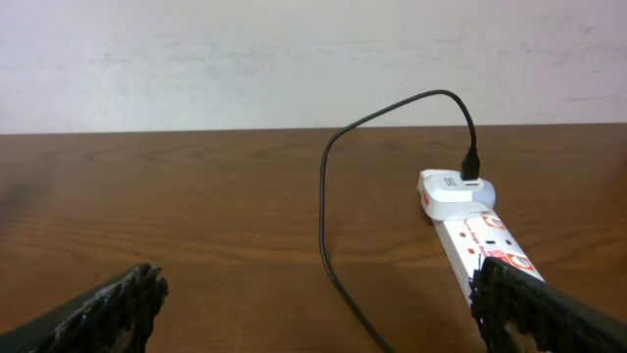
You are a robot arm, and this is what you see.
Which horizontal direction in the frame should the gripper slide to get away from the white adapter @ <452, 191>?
left
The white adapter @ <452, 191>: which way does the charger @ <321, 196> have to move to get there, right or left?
right
